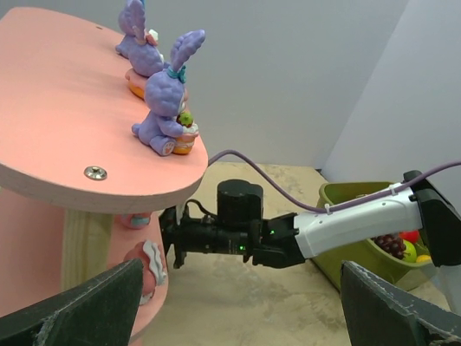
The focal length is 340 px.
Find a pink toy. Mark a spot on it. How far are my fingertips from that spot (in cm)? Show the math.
Where the fingertips would meet: at (239, 266), depth ≈ 14.8 cm
Pink toy: at (146, 251), depth ≈ 31.5 cm
Forward = object depth − fingertip depth = 31.5 − 14.8 = 16.7 cm
Right of the fingertips ≈ -9.7 cm
Down from the fingertips ≈ 1.3 cm
Distance = √(forward² + right² + down²) = √(16.7² + (-9.7)² + 1.3²) = 19.4 cm
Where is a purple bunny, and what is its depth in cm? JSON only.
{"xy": [158, 132], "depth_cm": 25.6}
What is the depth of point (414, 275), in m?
0.722
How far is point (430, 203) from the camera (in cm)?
44.7
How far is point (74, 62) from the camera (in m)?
0.328
